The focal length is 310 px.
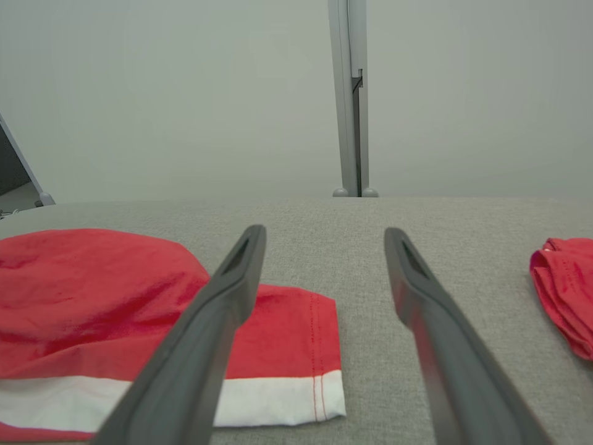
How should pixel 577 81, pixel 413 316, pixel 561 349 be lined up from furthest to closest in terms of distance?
pixel 577 81, pixel 561 349, pixel 413 316

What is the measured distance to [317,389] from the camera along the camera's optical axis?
0.570 feet

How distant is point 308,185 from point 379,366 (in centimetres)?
58.1

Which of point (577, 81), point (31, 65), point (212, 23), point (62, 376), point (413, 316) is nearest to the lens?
point (413, 316)

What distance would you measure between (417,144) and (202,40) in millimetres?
500

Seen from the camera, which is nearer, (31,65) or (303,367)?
(303,367)

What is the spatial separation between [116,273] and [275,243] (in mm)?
141

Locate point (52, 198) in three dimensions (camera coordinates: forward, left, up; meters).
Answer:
(1.032, 0.786, 0.078)

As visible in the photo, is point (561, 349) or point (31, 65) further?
point (31, 65)

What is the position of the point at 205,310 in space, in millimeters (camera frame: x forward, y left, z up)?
(74, 21, -21)

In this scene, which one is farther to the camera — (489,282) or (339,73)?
(339,73)

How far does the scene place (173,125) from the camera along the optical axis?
0.759 m

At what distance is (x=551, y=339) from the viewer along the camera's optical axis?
17.9 centimetres

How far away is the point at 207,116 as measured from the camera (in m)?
0.719

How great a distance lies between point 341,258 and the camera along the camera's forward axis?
0.932 ft

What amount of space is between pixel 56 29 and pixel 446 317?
3.257ft

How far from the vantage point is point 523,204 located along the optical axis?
339 mm

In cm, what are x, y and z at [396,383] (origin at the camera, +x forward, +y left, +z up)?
(17.5, -6.0, -9.6)

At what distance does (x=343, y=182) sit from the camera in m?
0.710

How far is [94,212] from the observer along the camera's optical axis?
500 millimetres

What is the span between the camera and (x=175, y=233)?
37.9 centimetres

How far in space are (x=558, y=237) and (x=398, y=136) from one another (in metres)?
0.407

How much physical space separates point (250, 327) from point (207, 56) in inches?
24.65
